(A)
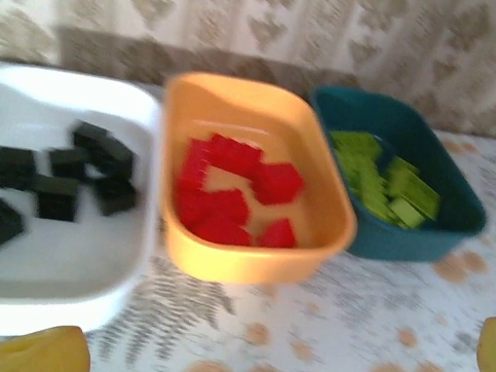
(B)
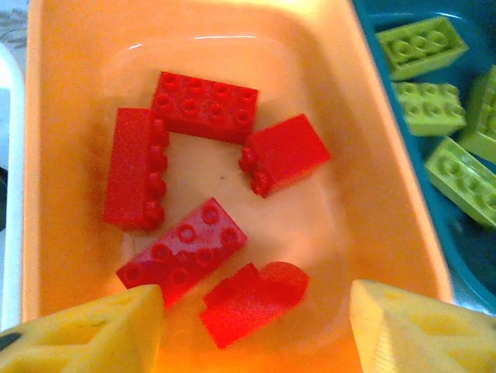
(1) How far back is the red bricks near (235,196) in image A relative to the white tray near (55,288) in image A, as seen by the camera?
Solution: Close to 0.081 m.
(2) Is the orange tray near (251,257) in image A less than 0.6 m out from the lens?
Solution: Yes.
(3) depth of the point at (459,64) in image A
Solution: The depth is 0.581 m.
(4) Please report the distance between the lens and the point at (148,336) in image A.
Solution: Maybe 0.295 m.
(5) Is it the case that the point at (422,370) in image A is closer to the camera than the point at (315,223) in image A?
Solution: Yes.
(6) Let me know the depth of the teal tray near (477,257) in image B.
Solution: The depth is 0.195 m.
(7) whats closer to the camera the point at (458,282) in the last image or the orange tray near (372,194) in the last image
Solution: It looks like the point at (458,282) in the last image is nearer.
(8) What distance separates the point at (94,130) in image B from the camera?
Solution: It's roughly 0.174 m from the lens.
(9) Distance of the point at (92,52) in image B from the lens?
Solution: Roughly 0.178 m.
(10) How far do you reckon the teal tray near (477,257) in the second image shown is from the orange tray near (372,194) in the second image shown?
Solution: ~0.099 m
